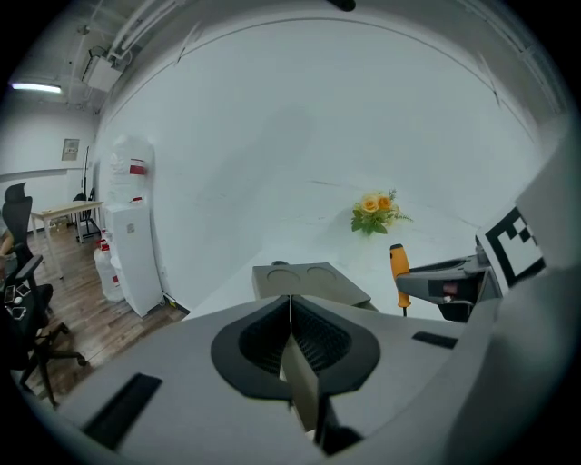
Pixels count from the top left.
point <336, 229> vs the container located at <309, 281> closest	The container located at <309, 281>.
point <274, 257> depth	507 mm.
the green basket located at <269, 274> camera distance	Green basket not found.
